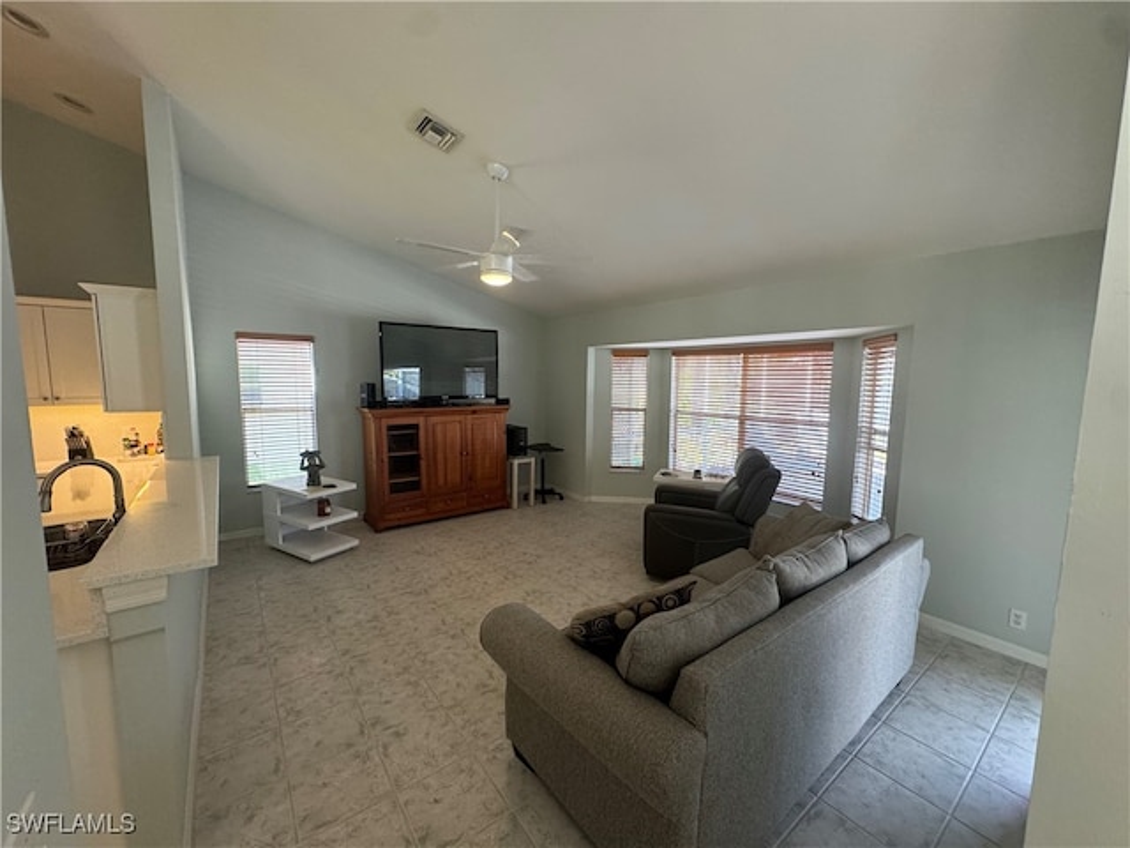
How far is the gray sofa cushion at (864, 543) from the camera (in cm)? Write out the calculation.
Edges: (846, 550), (888, 525)
Physical size ≈ 23.8 cm
Size in the image = √((888 - 846)² + (550 - 525)²) = 49 px
Focal length ≈ 460 px
Depth = focal length · physical size / size in the image = 460 · 23.8 / 49 = 223.4 cm
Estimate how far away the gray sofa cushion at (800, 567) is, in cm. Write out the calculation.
Edges: (775, 579), (846, 549)
Physical size ≈ 31.2 cm
Size in the image = √((846 - 775)² + (579 - 549)²) = 77 px
Depth = focal length · physical size / size in the image = 460 · 31.2 / 77 = 186.4 cm
